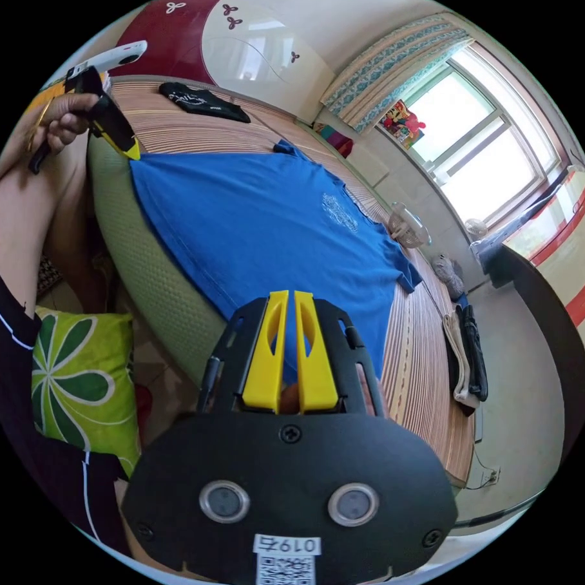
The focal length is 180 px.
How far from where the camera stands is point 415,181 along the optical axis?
1956mm

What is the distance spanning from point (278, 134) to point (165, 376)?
173.1 centimetres

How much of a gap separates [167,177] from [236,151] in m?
0.33

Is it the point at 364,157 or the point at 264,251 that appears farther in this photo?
the point at 364,157

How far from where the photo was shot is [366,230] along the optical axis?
82.7cm

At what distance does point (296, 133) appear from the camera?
143.9 centimetres

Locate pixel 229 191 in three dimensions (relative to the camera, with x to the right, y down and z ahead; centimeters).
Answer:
(-16.4, -26.2, 40.9)

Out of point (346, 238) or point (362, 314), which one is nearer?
point (362, 314)

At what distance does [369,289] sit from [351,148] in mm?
2766

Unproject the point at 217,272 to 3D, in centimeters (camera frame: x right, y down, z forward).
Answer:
(-13.6, -3.7, 31.0)

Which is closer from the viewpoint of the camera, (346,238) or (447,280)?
(346,238)

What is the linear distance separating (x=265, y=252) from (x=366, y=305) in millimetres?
324

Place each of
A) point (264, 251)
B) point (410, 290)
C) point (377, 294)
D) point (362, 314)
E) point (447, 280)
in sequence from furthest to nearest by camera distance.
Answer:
point (447, 280)
point (410, 290)
point (377, 294)
point (362, 314)
point (264, 251)

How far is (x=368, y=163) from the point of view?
7.085 feet

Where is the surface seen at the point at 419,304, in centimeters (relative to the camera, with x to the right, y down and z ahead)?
(69.0, 6.3, 83.9)

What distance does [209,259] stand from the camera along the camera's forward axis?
31.3cm

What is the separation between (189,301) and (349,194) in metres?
1.13

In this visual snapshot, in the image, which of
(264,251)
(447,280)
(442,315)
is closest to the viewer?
(264,251)

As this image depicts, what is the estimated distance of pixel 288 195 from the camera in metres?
0.55

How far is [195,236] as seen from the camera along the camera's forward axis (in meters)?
0.32

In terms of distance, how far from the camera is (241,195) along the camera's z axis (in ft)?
1.39

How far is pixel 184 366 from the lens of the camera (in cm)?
32.1

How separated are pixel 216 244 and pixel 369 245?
65.7 centimetres
